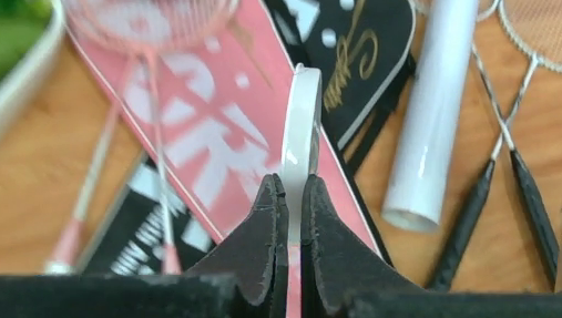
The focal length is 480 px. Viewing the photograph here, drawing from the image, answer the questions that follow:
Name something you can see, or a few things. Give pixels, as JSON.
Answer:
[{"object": "thin white round lid", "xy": [300, 113]}]

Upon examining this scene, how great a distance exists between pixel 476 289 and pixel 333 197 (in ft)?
0.666

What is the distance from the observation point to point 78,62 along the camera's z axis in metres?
0.570

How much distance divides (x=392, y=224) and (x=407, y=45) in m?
0.244

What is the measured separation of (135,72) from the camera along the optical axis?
54.8 centimetres

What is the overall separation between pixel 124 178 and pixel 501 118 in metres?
0.500

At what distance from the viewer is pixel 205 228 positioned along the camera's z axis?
1.672ft

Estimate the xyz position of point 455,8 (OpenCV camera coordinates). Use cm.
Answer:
(23.5, -20.3, 62.5)

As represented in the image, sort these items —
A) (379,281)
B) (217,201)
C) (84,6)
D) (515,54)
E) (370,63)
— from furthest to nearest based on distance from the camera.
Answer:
(515,54), (370,63), (84,6), (217,201), (379,281)

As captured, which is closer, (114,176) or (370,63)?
(114,176)

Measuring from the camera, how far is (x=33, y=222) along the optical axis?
500mm

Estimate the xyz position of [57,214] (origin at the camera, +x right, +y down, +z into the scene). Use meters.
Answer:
(-0.231, 0.057, 0.507)

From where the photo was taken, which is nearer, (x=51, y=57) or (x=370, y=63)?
(x=51, y=57)

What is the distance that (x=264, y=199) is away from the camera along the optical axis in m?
0.121

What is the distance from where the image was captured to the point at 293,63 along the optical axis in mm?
593

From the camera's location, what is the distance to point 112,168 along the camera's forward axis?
1.749 feet

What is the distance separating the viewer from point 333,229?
10.1 cm

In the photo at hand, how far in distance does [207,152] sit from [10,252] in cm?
21.6
